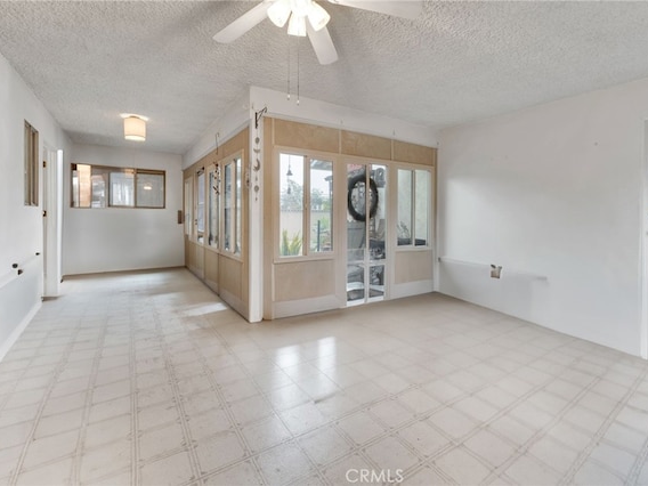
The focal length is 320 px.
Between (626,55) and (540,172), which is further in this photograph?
(540,172)

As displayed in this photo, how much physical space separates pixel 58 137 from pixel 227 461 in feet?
20.4

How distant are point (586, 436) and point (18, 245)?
17.0ft

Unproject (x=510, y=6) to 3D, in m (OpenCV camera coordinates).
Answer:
(1.29, -1.63, 2.15)

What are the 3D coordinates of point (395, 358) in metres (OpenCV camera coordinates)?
(0.67, 1.08, 2.94)

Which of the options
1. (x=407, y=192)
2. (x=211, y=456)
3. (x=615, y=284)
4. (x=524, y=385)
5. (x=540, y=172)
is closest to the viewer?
(x=211, y=456)

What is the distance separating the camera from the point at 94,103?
4.39 metres

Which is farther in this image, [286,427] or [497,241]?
[497,241]

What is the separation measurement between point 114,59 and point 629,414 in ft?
16.8

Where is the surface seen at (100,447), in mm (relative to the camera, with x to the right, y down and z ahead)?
(-1233, 1137, 1822)

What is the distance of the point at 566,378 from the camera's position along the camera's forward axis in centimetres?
258

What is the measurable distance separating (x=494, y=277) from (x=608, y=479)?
10.3ft

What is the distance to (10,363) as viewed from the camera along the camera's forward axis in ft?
9.26

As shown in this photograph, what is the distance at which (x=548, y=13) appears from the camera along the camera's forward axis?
86.8 inches

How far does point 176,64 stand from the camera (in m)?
3.19

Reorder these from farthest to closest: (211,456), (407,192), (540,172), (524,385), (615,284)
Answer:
1. (407,192)
2. (540,172)
3. (615,284)
4. (524,385)
5. (211,456)

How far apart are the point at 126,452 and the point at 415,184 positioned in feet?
15.8

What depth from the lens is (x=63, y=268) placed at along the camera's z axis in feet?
22.0

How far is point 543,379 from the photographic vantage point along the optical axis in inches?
101

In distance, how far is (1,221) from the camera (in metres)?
3.01

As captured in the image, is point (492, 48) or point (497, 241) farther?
point (497, 241)

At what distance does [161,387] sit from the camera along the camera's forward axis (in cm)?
247

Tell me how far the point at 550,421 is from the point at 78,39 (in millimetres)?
4610
